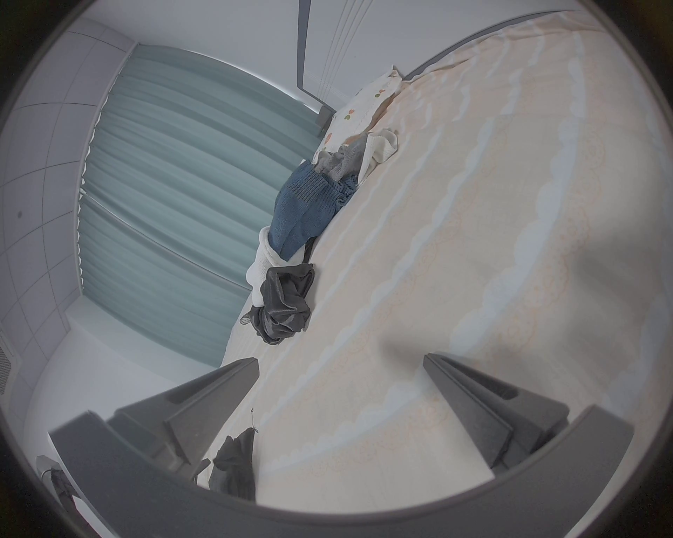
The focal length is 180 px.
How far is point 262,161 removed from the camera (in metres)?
1.28

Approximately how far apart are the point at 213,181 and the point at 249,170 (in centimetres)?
33.0

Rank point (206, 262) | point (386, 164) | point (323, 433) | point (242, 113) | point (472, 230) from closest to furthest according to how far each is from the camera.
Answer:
1. point (472, 230)
2. point (323, 433)
3. point (386, 164)
4. point (242, 113)
5. point (206, 262)

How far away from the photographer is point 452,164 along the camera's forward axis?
136mm

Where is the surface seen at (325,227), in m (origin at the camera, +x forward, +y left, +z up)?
(0.389, 0.022, 0.090)

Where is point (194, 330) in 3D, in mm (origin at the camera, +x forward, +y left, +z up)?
(1822, 1746, -746)

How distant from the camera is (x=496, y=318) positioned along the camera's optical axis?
0.223 ft

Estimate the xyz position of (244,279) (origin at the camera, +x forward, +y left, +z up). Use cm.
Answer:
(169.8, 91.6, -9.9)

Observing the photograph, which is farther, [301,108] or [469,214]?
[301,108]

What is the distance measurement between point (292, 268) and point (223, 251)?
5.245 feet

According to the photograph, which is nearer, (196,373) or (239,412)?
(239,412)

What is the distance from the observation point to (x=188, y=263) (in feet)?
4.89

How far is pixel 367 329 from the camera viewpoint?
0.14 m

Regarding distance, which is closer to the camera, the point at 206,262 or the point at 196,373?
the point at 206,262

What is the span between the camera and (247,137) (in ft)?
3.79

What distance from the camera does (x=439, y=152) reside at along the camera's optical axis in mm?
158

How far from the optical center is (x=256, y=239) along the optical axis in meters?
1.55

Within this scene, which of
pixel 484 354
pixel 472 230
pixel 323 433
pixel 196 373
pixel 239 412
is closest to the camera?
pixel 484 354

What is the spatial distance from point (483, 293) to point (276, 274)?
0.25 metres

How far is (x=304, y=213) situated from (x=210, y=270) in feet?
5.62

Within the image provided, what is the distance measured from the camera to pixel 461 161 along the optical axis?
12.7 cm

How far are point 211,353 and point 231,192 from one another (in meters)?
2.10

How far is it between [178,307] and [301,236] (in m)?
2.21
